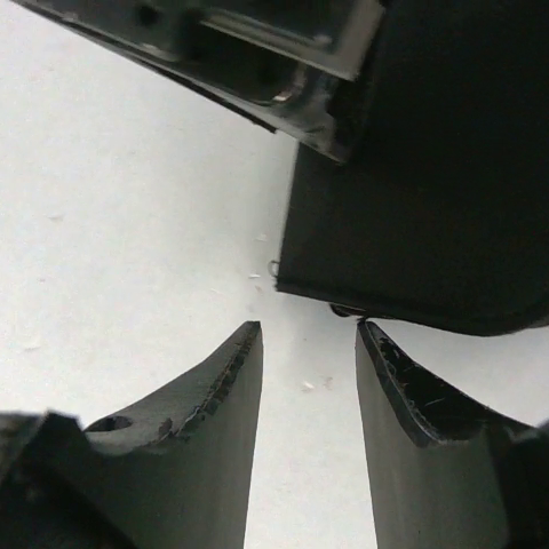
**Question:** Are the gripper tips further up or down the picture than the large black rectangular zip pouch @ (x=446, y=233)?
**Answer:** down

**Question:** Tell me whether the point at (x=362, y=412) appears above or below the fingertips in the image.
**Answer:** below

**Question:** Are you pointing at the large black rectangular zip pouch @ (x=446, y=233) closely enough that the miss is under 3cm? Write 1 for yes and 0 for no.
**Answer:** 0

